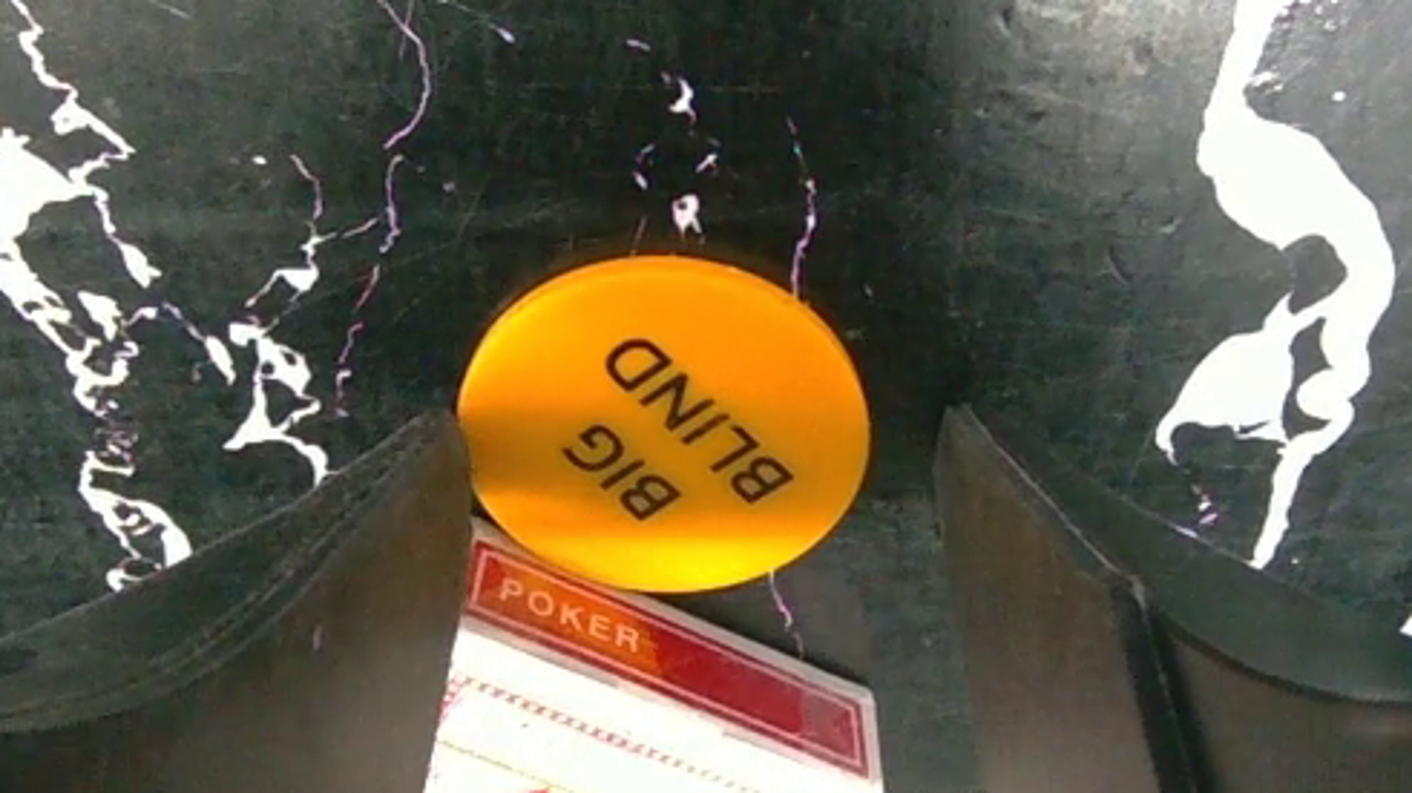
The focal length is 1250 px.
the orange disc at (662, 412), width
(A) 4.7 centimetres
(B) 12.5 centimetres
(C) 20.4 centimetres
(D) 7.7 centimetres
(A)
